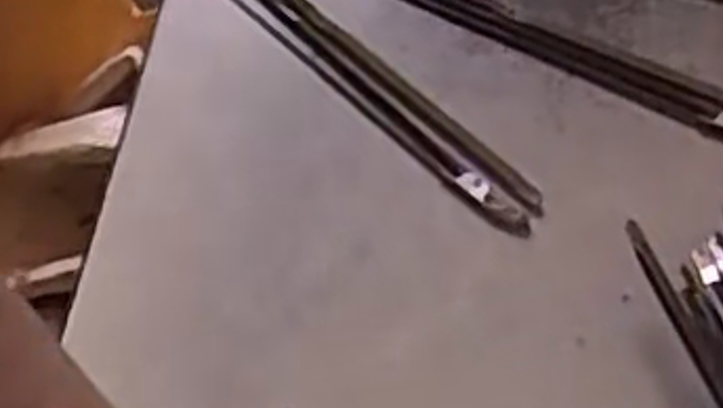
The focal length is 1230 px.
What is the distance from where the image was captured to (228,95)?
0.377 m

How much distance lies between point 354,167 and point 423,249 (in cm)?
3.4

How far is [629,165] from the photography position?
35.6 centimetres

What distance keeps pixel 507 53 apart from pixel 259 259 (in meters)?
0.102

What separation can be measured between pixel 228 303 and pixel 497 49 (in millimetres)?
117

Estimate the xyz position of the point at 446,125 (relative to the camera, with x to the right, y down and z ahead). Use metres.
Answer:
(0.025, -0.024, 0.367)

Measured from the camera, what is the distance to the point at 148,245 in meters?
0.352

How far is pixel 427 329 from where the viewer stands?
0.332m

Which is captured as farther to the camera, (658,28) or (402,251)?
(658,28)

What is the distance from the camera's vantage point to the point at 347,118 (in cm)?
36.9

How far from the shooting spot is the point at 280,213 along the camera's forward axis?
1.166ft

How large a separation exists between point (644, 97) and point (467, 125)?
0.056 metres

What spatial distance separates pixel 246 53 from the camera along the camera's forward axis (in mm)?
385

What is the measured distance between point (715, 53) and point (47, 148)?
1.368 ft

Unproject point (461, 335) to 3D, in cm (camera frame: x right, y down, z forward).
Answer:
(2.7, 3.5, 32.8)

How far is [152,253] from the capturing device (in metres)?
0.351

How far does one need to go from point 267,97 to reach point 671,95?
12.4 centimetres

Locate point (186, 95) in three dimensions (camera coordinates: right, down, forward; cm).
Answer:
(-5.3, -3.3, 37.7)

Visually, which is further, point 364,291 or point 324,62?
point 324,62

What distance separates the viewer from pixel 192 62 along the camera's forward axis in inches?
15.14
